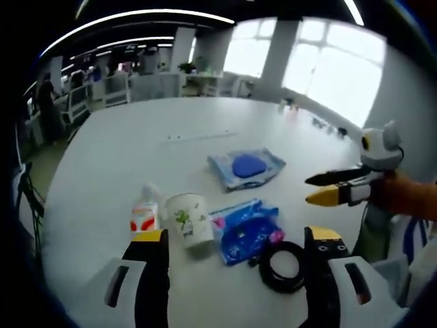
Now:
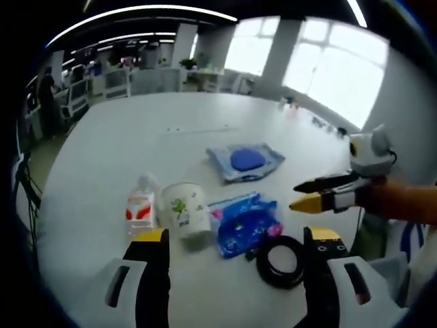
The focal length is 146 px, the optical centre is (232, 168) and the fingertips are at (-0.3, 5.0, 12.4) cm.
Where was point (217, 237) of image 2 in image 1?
[220, 245]
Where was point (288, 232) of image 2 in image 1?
[289, 238]
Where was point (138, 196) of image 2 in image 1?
[142, 208]
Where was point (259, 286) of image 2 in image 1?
[261, 291]
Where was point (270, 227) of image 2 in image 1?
[272, 233]
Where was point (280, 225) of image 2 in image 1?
[282, 231]
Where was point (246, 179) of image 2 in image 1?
[247, 186]
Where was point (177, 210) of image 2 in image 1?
[180, 221]
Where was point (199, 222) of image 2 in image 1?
[203, 232]
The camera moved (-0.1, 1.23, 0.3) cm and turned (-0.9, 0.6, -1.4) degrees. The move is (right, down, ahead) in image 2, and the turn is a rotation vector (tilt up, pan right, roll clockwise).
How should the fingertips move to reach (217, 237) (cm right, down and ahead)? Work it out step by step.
Match in image 1: (220, 245)
Lens distortion: small
With the camera's turn undone = (220, 245) rotated by (0.9, -0.6, 1.4) degrees = (217, 242)
Shift in y = 242 - 237 = 5 px, too small to triangulate
Depth by eye ~ 21.5 cm
Right of the camera ~ -2.4 cm
Down from the camera ~ 11.1 cm
Offset = (right, down, depth) - fingertips = (-2.4, 11.1, 21.5) - (-0.3, 5.0, 12.4) = (-2.1, 6.1, 9.1) cm
Would the fingertips close on that exact spot? no
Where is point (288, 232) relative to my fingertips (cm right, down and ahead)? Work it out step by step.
Match in image 1: (289, 238)
Lens distortion: too large to triangulate
Depth by eye ~ 26.4 cm
Right of the camera ~ 11.6 cm
Down from the camera ~ 13.2 cm
Offset = (right, down, depth) - fingertips = (11.6, 13.2, 26.4) - (-0.3, 5.0, 12.4) = (11.9, 8.2, 14.0) cm
Would the fingertips close on that exact spot? no
